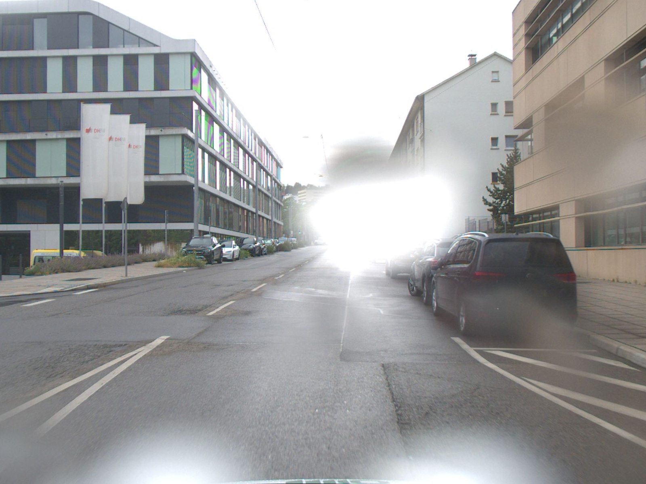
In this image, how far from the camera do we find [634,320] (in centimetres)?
1137

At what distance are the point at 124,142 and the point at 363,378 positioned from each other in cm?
3067

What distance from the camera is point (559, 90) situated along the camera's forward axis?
26613 mm

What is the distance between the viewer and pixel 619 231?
22.4 metres

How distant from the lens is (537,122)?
29.7 metres

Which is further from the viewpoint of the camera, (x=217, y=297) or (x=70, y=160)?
(x=70, y=160)

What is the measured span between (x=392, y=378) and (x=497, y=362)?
182cm

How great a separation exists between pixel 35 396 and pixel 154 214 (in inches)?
1991

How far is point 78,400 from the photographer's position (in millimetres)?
6269

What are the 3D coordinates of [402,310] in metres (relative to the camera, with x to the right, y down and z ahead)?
(1.73, 1.43, 14.29)

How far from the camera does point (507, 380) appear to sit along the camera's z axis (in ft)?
23.7

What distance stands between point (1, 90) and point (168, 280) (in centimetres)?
4117

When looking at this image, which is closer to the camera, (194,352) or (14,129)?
(194,352)

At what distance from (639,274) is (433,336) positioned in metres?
11.8

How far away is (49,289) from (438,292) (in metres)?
12.8

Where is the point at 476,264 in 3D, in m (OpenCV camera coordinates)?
(2.45, 0.34, 10.48)

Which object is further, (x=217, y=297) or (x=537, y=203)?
(x=537, y=203)

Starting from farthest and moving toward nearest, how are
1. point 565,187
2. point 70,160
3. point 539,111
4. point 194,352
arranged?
point 70,160 > point 539,111 > point 565,187 > point 194,352

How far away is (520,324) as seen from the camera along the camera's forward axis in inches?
407

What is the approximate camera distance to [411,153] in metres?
65.8

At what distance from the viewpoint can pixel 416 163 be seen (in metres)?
61.5

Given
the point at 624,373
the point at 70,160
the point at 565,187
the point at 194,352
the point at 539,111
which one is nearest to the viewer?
the point at 624,373

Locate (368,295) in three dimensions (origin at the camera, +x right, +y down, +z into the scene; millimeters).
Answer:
(1258, 1416, 18315)
